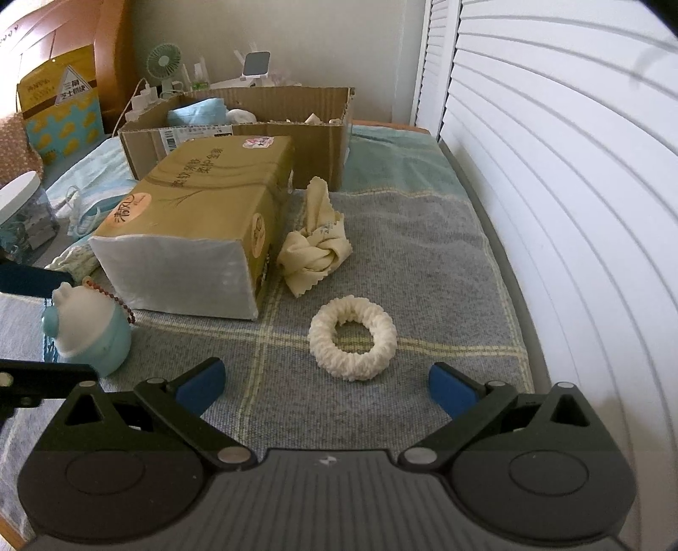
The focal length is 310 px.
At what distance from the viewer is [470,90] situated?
11.84 inches

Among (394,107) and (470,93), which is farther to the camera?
(394,107)

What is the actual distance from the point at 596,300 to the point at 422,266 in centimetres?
11.3

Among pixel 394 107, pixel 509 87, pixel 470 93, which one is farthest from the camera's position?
pixel 394 107

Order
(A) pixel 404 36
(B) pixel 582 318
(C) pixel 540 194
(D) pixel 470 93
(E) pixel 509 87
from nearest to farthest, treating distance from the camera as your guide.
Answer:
(B) pixel 582 318
(C) pixel 540 194
(E) pixel 509 87
(D) pixel 470 93
(A) pixel 404 36

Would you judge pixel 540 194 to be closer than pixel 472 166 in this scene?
Yes

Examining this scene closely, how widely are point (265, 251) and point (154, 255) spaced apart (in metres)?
0.062

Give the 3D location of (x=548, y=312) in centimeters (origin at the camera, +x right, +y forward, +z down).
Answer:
(14.4, 17.0, 1.3)

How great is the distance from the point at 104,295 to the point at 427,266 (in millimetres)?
193

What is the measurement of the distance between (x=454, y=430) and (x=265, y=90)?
383 millimetres

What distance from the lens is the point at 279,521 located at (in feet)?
0.124

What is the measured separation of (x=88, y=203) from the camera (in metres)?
0.207

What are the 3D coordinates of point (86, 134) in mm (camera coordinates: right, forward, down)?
(-698, 627, -454)

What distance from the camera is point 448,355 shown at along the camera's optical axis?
0.526ft

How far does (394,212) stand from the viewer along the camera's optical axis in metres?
0.241

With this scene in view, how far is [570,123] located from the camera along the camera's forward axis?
5.32 inches

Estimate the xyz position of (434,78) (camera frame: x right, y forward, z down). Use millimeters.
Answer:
(243, 573, -487)

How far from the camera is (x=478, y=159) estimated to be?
11.65 inches

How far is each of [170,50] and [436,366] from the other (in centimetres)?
90.1

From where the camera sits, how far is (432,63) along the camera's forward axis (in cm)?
57.8

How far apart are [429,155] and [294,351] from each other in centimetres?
29.6

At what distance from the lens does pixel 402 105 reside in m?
0.817

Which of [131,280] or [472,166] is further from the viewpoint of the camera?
[472,166]
